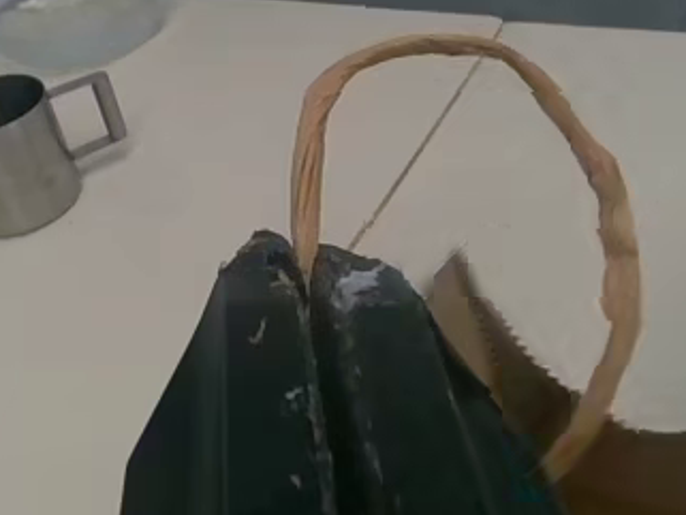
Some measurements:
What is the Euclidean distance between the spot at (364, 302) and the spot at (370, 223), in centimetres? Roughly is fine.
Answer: 38 centimeters.
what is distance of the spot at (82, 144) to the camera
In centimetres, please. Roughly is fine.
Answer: 55 centimeters.
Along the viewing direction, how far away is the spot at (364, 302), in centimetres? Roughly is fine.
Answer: 8 centimeters.
